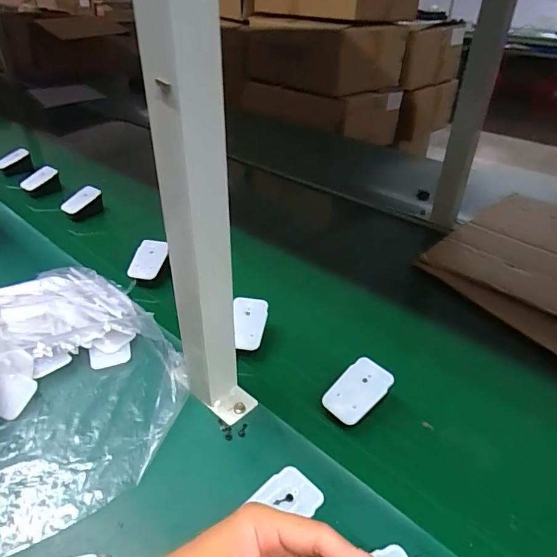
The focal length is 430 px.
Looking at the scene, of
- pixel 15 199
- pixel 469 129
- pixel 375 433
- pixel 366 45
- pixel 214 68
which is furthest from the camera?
pixel 366 45

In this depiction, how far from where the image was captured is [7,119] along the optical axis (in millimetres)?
1734

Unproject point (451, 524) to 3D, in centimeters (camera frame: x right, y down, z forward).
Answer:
(14.4, 20.4, 36.0)

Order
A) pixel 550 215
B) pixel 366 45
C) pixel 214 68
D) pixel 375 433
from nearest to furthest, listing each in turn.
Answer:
pixel 214 68 < pixel 375 433 < pixel 550 215 < pixel 366 45

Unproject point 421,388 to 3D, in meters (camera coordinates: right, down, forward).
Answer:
(0.153, 0.118, 0.465)

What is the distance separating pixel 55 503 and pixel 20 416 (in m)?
0.11

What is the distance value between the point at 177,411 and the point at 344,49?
4.050 feet

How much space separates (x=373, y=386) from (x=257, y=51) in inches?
57.57

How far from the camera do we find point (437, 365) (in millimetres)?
486

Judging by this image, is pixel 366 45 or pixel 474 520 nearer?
pixel 474 520

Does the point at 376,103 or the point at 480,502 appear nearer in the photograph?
the point at 480,502

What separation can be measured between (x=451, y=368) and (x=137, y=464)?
34.0cm

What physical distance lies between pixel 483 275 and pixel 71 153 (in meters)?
1.70

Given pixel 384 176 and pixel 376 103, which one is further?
pixel 376 103

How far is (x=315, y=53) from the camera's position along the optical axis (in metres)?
1.37

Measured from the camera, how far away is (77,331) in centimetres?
48.3

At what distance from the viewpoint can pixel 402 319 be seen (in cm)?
53.6

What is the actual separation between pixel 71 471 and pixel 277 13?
1.56 m

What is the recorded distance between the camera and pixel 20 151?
3.228ft

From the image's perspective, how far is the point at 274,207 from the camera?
3.077ft

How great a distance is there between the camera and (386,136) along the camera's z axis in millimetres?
1772

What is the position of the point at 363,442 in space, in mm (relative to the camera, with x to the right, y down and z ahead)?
(83, 160, 424)

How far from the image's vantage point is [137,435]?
41.0 cm
